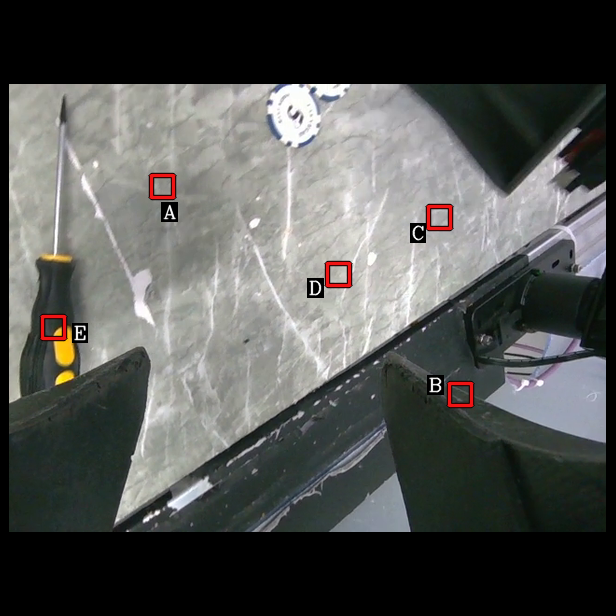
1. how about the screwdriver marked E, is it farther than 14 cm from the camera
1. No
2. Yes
2.
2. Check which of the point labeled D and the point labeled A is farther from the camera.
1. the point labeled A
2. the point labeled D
2.
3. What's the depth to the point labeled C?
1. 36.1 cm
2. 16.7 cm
1.
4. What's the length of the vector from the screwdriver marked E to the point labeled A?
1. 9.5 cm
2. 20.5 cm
1.
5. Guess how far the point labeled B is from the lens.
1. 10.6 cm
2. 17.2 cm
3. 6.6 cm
1.
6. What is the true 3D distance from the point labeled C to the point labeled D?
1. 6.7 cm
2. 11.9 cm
2.
